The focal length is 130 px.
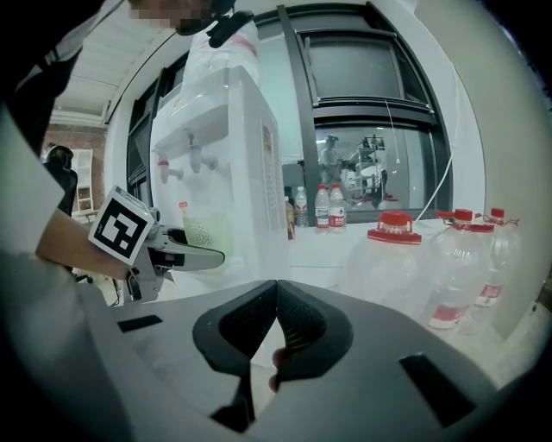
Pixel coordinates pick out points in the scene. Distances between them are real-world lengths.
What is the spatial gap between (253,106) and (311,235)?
54.3cm

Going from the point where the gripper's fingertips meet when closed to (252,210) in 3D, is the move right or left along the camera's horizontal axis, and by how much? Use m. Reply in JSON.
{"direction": "left", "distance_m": 0.033}

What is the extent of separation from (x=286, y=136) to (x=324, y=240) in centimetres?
66.6

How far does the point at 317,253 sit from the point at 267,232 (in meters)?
0.25

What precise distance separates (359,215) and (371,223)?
10.0cm

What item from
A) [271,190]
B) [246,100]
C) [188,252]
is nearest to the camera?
[188,252]

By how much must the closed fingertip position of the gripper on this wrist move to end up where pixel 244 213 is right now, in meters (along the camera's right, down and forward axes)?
(-0.046, -0.058, 0.103)

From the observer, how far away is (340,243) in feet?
1.56

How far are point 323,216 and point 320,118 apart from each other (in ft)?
1.91

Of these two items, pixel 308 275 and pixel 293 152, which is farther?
pixel 293 152

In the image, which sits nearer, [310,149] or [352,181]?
[310,149]

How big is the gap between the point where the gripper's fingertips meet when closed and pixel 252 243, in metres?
0.12

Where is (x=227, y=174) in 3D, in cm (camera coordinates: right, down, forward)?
(-9.5, -8.0, 23.5)

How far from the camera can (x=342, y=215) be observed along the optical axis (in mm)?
548

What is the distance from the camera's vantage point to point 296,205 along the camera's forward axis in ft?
2.34

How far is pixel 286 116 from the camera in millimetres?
728

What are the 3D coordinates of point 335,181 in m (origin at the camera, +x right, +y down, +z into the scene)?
(0.396, -0.233, 0.816)

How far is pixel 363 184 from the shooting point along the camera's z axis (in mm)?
776

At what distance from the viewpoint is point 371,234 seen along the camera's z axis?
9.36 inches

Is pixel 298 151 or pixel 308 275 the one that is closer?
pixel 308 275

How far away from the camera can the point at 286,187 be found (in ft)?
2.76

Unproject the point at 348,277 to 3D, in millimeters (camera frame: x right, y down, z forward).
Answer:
(184, 158, 295)

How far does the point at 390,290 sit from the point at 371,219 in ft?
1.87

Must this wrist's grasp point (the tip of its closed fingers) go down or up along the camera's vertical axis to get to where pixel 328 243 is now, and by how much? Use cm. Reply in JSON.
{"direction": "down", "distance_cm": 5.3}

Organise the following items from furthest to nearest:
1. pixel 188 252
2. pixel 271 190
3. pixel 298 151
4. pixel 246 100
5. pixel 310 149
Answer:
pixel 298 151 > pixel 310 149 > pixel 271 190 > pixel 246 100 > pixel 188 252

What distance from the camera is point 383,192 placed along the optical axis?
0.75 m

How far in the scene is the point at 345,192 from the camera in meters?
0.82
